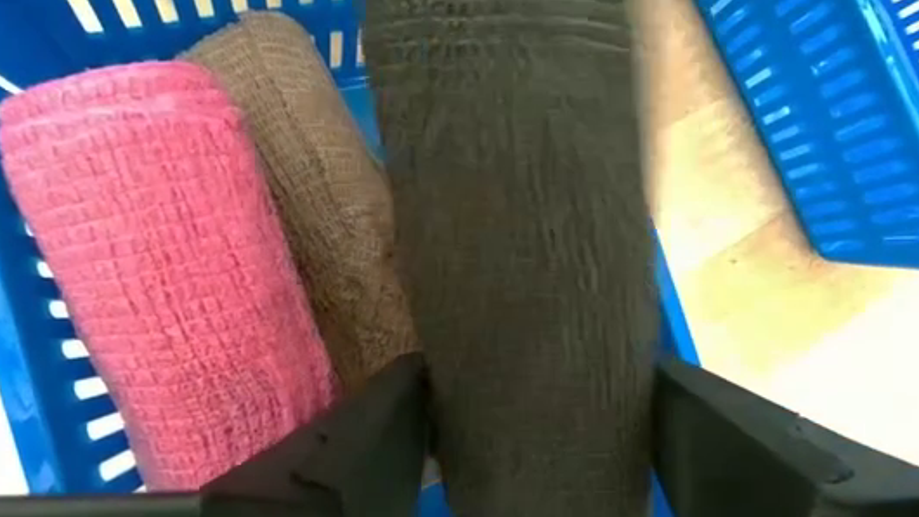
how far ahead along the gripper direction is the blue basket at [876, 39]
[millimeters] 57 millimeters
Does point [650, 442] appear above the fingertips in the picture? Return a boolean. False
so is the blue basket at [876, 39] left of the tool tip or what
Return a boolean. False
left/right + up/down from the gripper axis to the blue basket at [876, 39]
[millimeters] Right by 91 millimeters and up by 62 millimeters
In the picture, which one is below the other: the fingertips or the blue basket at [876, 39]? The fingertips
